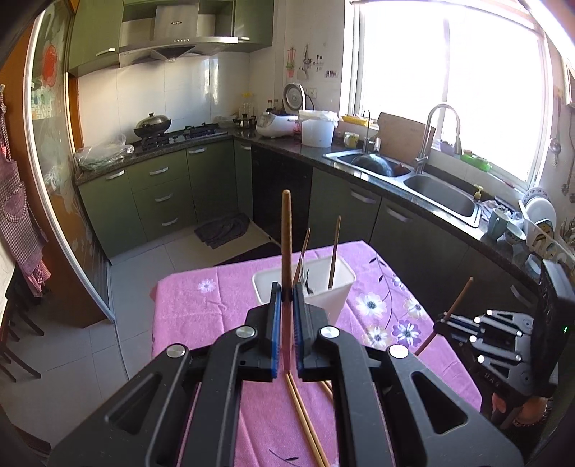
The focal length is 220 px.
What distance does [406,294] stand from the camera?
1.540ft

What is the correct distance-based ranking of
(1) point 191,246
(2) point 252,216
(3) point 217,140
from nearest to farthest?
(3) point 217,140 < (1) point 191,246 < (2) point 252,216

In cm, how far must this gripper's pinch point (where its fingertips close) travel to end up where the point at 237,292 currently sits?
36.7

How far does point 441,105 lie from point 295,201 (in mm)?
981

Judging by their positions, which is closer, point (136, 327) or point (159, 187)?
point (136, 327)

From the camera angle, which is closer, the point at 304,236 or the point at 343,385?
the point at 343,385

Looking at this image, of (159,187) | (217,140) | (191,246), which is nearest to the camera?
(159,187)

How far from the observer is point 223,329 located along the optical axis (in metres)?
0.392

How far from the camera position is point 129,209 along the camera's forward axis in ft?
4.370

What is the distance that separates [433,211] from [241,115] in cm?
186.2

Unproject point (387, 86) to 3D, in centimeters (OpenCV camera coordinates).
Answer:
(70.0, -102.5, 114.6)

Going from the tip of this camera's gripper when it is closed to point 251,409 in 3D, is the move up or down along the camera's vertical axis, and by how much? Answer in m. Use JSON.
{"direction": "down", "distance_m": 0.242}

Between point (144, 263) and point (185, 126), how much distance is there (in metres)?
1.293

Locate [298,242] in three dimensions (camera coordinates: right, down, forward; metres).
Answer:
(0.085, 0.046, 1.434)

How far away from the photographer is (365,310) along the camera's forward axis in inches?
17.19

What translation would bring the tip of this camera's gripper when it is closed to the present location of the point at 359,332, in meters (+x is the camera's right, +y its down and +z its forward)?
(0.147, 0.159, 0.263)

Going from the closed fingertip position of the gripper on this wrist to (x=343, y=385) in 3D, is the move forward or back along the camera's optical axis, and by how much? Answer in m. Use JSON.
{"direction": "back", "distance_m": 0.078}

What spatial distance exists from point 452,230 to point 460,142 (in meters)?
0.453

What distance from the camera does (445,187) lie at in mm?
895

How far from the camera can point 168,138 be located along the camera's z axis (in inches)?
57.85

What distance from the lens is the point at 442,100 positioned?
87.6cm

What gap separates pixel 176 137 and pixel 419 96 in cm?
182.3

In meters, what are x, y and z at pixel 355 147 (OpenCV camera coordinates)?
(0.451, -0.566, 1.293)

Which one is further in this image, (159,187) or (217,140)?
(217,140)

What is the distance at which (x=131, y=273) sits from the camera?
1.374 m

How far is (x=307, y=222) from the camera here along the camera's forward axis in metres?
1.274

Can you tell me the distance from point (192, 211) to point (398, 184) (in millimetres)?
1536
